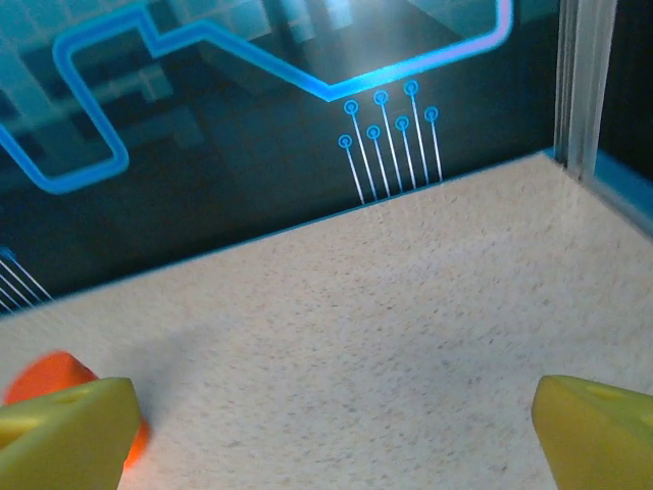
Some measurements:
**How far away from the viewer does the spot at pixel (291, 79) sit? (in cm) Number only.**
45.6

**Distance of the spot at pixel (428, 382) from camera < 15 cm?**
No

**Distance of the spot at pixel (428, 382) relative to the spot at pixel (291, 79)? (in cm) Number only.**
35.3

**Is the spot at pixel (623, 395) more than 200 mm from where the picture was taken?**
No

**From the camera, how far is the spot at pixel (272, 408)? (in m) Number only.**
0.341

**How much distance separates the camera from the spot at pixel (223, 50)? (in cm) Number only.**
43.3

